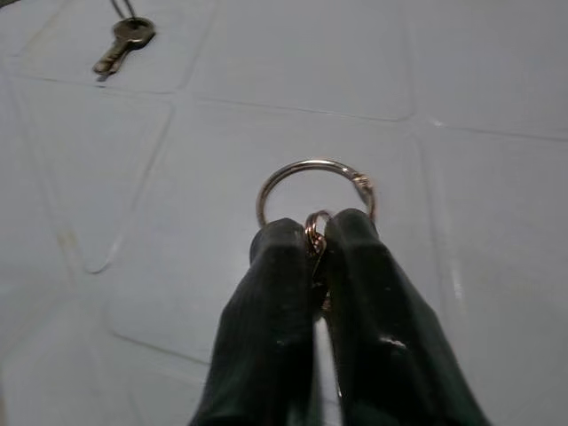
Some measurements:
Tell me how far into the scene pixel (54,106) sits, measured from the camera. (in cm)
Its depth is about 17.7 cm.

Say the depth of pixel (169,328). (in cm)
10.8 cm, roughly.

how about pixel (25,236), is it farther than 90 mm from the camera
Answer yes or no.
Yes

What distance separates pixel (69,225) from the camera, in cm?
Pixel (69,225) sits about 13.4 cm away.

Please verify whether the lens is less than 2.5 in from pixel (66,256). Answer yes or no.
No

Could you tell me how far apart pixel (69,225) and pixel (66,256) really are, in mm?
That's roughly 13 mm.

